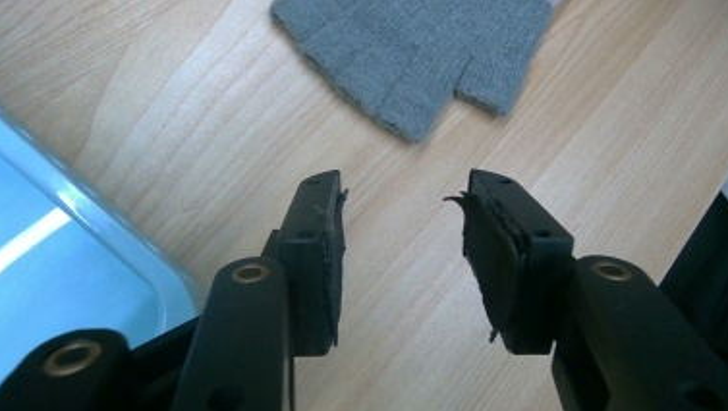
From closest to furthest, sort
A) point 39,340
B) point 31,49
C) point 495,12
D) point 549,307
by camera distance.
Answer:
point 549,307 → point 39,340 → point 31,49 → point 495,12

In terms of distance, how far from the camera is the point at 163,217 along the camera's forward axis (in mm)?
175

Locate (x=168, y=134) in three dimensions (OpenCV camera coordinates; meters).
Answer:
(-0.083, -0.030, 0.181)

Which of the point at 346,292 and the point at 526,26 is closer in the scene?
the point at 346,292

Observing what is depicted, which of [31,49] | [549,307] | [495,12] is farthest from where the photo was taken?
[495,12]

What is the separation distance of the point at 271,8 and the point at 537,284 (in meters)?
0.171

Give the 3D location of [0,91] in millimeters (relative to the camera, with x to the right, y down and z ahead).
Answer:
(-146, -46, 174)

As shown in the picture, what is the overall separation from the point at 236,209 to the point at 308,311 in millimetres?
108

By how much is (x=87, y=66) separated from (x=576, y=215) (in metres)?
0.233

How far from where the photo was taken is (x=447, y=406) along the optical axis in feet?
0.587

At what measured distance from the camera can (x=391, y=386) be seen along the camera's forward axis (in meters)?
0.177

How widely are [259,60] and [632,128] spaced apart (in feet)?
0.638

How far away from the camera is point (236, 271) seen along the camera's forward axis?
0.248 ft

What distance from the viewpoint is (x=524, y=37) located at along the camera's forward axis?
0.207 m

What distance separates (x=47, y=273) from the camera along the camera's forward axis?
0.163 metres

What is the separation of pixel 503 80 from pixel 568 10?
6.8 centimetres

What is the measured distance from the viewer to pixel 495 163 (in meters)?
0.203

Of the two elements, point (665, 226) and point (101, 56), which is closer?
point (101, 56)

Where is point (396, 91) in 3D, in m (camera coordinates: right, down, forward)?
(0.015, -0.052, 0.192)

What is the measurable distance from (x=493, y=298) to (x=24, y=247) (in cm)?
17.4

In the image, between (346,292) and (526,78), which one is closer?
(346,292)

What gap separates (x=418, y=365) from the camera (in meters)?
0.180

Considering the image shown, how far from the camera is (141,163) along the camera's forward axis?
0.581ft
